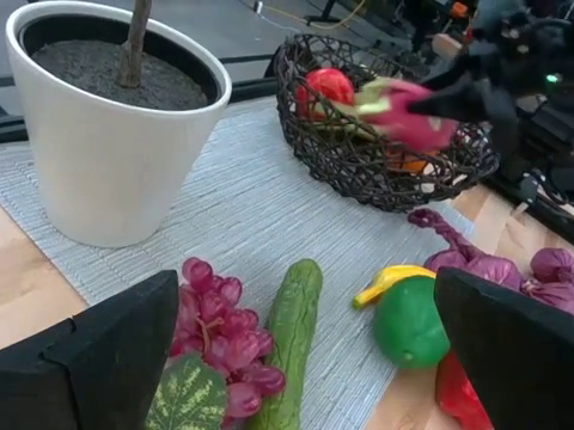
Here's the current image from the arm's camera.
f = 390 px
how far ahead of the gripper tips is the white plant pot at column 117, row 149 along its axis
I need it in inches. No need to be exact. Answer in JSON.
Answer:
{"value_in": 5}
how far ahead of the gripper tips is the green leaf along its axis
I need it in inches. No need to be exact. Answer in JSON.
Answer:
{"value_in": 2}
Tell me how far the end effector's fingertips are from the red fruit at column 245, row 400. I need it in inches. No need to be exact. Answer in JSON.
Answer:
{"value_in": 5}
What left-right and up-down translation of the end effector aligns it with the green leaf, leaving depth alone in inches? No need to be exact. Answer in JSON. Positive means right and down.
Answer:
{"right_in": -2, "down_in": 4}
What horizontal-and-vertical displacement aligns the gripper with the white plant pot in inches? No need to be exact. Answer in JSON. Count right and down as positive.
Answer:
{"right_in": -4, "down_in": -1}
